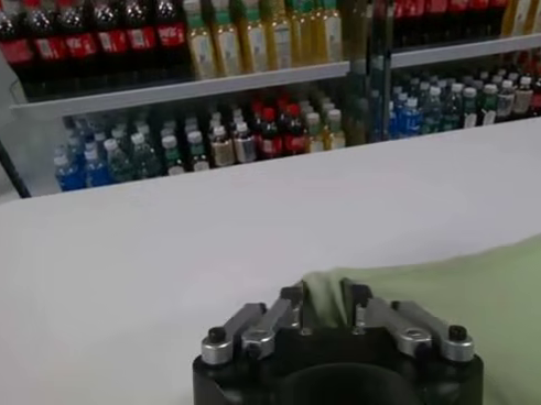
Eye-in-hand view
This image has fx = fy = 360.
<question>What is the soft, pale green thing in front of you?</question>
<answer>It is a piece of cloth.</answer>
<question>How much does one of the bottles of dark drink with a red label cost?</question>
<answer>Can't tell from the photo.</answer>
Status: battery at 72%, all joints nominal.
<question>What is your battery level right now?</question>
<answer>Your status message says the battery is at 72%.</answer>
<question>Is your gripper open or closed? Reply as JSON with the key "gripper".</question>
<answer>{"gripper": "closed"}</answer>
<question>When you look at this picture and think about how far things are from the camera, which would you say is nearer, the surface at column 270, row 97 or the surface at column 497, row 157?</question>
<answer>surface at column 497, row 157</answer>
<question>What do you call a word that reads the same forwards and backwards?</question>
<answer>A word that reads the same in both directions is called a palindrome.</answer>
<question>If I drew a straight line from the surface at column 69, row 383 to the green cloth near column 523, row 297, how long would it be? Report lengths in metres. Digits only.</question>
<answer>0.277</answer>
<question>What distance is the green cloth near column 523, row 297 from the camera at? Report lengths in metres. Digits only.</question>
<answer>0.216</answer>
